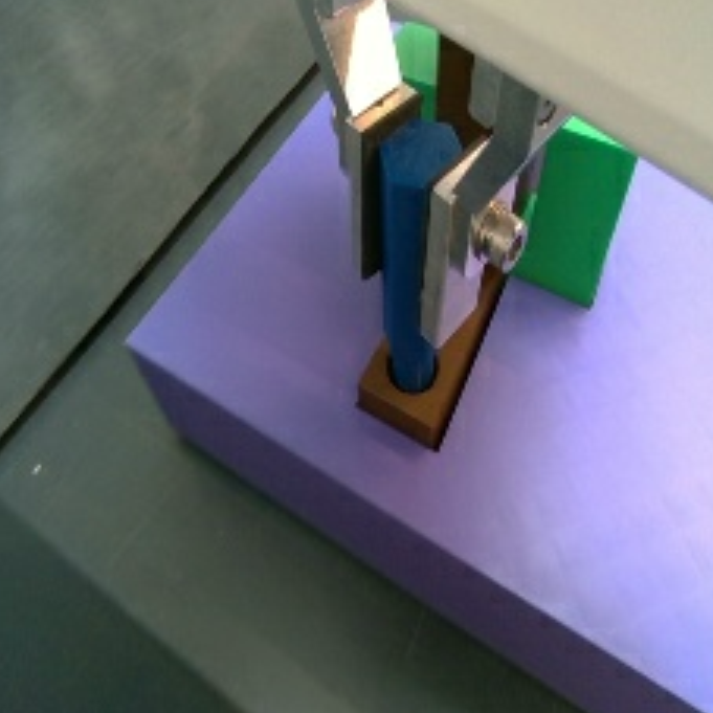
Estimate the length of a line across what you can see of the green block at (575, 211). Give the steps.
True size ≈ 2.9 cm
Edge pixels: (532, 198), (613, 223)
Apparent size = √((613 - 532)² + (223 - 198)²) = 85 px
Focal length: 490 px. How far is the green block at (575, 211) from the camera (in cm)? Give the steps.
Depth = focal length · true size / apparent size = 490 · 2.9 / 85 = 16.7 cm
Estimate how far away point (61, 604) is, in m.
0.21
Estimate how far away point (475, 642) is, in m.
0.19
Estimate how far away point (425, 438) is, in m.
0.17
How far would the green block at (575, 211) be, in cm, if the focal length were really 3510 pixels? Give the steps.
Depth = focal length · true size / apparent size = 3510 · 2.9 / 85 = 119.8 cm
